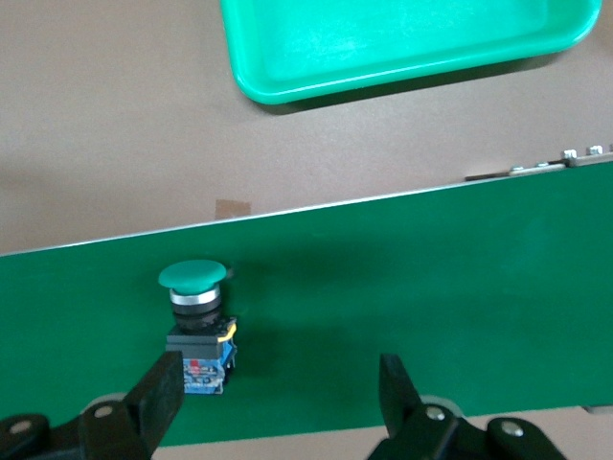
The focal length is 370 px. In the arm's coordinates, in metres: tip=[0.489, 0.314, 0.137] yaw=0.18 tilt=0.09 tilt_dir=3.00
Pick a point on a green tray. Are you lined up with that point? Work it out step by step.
Green tray: pixel (294, 50)
Spot straight below the gripper: (301, 315)
Offset right in the picture ≈ -0.008 m
Offset up in the picture ≈ 0.189 m
Picture right, in the arm's axes = (cos(yaw), sin(yaw)) = (cos(0.18), sin(0.18)) = (0.984, 0.179)
Picture up, in the arm's axes = (-sin(yaw), cos(yaw)) = (-0.179, 0.984)
Move = offset right × picture right + offset up × picture up = -0.008 × (0.984, 0.179) + 0.189 × (-0.179, 0.984) = (-0.042, 0.185) m
Goal = tip + move = (0.489, 0.314) + (-0.042, 0.185) = (0.447, 0.499) m
Length of the move = √((-0.042)² + 0.185²) = 0.190 m
Lined up (within 0.02 m)? 0.190 ≥ 0.02, so no
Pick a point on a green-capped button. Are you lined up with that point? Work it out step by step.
Green-capped button: pixel (190, 277)
Spot straight below the gripper: (301, 315)
Offset right in the picture ≈ -0.063 m
Offset up in the picture ≈ 0.030 m
Picture right, in the arm's axes = (cos(yaw), sin(yaw)) = (cos(0.18), sin(0.18)) = (0.984, 0.179)
Picture up, in the arm's axes = (-sin(yaw), cos(yaw)) = (-0.179, 0.984)
Move = offset right × picture right + offset up × picture up = -0.063 × (0.984, 0.179) + 0.030 × (-0.179, 0.984) = (-0.067, 0.018) m
Goal = tip + move = (0.489, 0.314) + (-0.067, 0.018) = (0.422, 0.332) m
Length of the move = √((-0.067)² + 0.018²) = 0.069 m
Lined up (within 0.02 m)? 0.069 ≥ 0.02, so no
